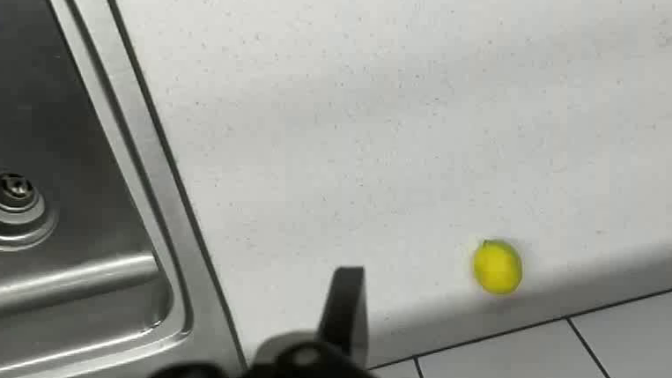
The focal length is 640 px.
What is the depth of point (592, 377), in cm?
74.1
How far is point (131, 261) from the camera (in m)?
0.769
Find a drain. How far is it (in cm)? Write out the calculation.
Location: (7, 211)
Edge pixels: (6, 170), (6, 248)
Size in pixels = 248 - 170 = 78 px
Real size ≈ 9.2 cm
Depth = focal length * real size / size in pixels = 640 * 9.2 / 78 = 75.5 cm
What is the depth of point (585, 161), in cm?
72.4
